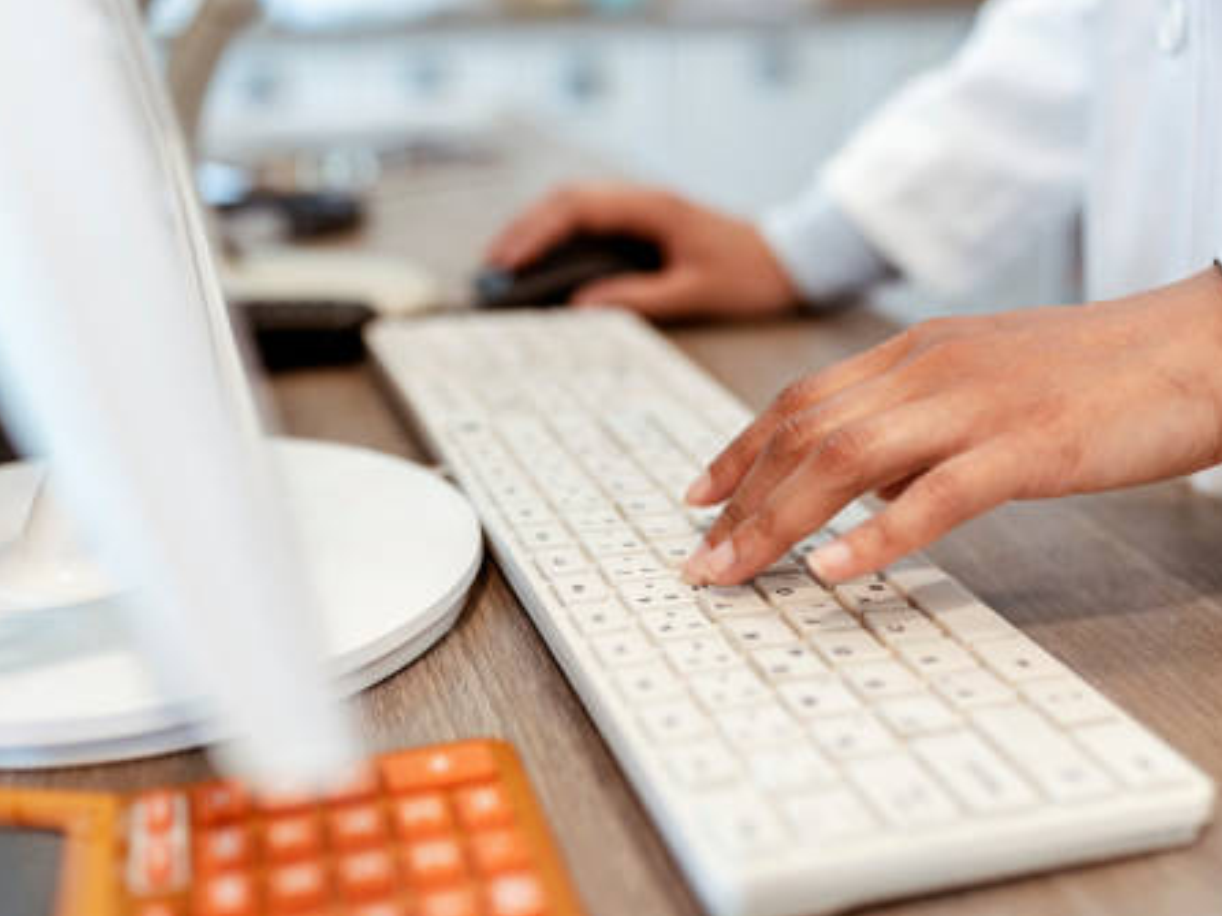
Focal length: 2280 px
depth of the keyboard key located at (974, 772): 65.6 centimeters.
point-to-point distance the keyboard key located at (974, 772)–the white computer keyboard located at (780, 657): 8.8 centimeters.
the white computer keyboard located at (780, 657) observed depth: 72.0 centimeters.
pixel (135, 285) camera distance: 52.8 centimeters.
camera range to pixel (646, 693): 69.6 centimeters.
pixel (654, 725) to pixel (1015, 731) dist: 10.7 centimeters.
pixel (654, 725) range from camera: 67.8 centimeters.
